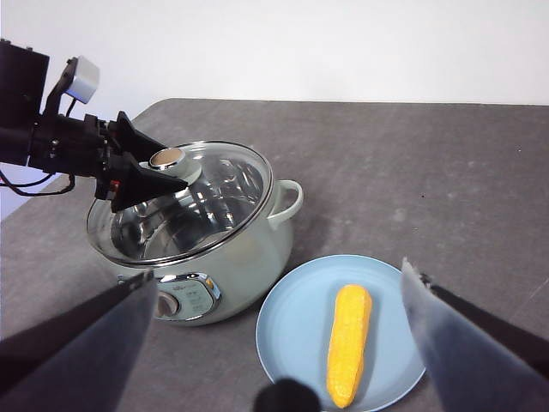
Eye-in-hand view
Q1. From where the camera is, is the spot at (201, 113) the more distant one compared to the spot at (194, 319)?
A1. yes

Q2. What depth does the camera see the spot at (292, 281) at? A rough figure will do.
A2. 501 millimetres

Q3. Any idea how far the spot at (201, 113) is from the spot at (37, 237)? A rough figure will do.
A3. 456 millimetres

Q4. Is the gap between the camera and the spot at (37, 237) smaller than 420 millimetres?
A4. no

